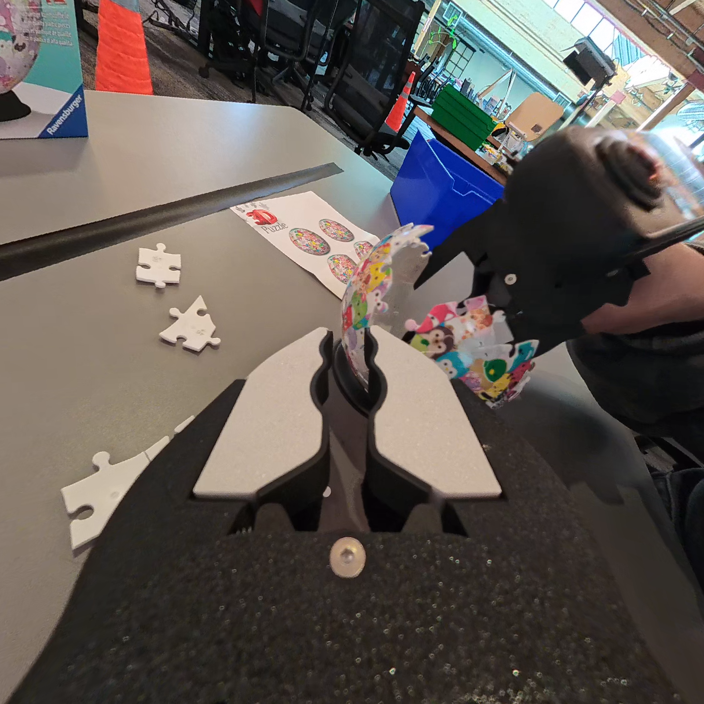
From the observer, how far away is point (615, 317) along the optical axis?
19.0 centimetres

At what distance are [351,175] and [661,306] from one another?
1.537 ft

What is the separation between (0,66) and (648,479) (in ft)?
2.267

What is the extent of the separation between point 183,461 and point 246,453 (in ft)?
0.047

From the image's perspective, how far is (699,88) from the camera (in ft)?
16.062

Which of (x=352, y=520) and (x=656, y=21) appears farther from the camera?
(x=656, y=21)

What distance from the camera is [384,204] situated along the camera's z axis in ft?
1.634

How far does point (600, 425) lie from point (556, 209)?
1.394 feet

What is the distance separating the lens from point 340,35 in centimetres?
326.1

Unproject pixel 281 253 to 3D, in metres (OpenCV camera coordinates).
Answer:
(-0.067, -0.094, 0.280)

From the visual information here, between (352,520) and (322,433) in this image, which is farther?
(352,520)

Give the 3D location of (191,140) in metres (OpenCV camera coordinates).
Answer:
(-0.175, -0.230, 0.322)

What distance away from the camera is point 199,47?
2457mm

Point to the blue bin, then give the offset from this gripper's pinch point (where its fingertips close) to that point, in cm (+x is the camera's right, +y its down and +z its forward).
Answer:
[438, 191], offset (11.5, -20.1, 24.4)

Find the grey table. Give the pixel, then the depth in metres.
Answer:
(198, 152), 0.316 metres

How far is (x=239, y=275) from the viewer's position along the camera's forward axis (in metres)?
0.236

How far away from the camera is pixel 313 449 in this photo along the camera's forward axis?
0.235 ft

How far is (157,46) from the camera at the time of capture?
2.161m

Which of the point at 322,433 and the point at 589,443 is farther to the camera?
the point at 589,443
